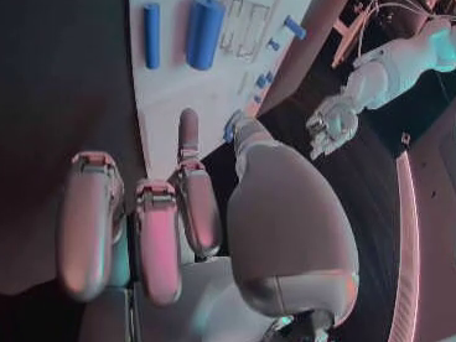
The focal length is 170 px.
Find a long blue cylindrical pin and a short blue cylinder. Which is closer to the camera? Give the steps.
Long blue cylindrical pin: pixel (151, 9), depth ≈ 10.6 cm
Short blue cylinder: pixel (205, 21), depth ≈ 13.7 cm
Compare the depths: 10.6 < 13.7
Answer: long blue cylindrical pin
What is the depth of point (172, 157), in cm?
33.0
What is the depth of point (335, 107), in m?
0.343
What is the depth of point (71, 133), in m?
0.131
